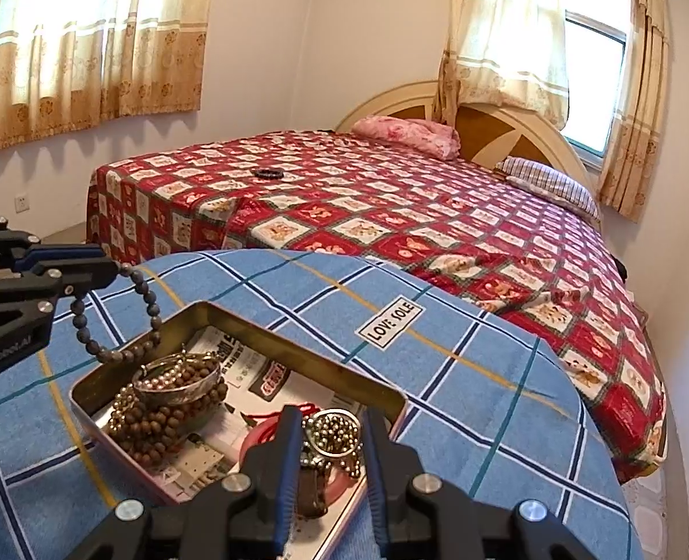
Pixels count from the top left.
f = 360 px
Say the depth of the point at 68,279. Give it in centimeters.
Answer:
13.2
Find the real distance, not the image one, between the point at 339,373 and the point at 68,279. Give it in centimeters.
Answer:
19.5
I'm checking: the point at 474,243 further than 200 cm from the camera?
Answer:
nope
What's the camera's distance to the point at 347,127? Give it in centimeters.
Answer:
252.5
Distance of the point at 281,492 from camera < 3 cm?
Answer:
nope
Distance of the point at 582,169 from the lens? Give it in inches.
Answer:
68.5
